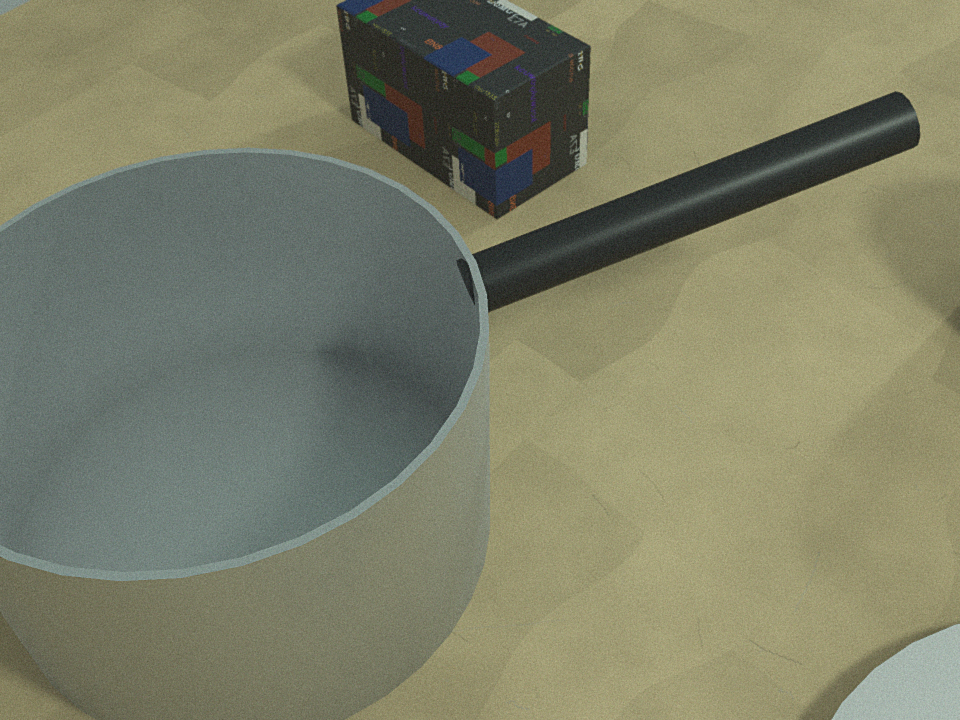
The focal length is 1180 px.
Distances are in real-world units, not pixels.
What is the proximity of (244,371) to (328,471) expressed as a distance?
0.073 metres

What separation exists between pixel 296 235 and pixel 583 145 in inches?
7.72

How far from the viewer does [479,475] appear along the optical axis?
0.419 meters

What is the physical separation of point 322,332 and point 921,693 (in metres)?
0.287

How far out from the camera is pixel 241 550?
0.472 m

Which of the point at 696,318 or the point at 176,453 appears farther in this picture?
the point at 696,318

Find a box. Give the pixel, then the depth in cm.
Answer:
[470,93], 56.7 cm

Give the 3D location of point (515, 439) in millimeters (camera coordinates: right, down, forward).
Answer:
(15, 34, 511)

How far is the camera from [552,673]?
436 mm

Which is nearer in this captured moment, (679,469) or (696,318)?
(679,469)

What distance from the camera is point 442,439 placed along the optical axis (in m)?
0.365

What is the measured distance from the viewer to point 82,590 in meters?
0.341

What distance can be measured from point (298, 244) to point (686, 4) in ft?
1.203

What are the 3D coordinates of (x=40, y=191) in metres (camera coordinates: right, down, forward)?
(-0.238, -0.091, 0.640)

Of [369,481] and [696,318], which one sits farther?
[696,318]

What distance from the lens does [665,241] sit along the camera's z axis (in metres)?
0.426

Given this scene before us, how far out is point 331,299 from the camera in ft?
1.697

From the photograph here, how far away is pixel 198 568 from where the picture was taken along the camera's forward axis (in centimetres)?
33.6
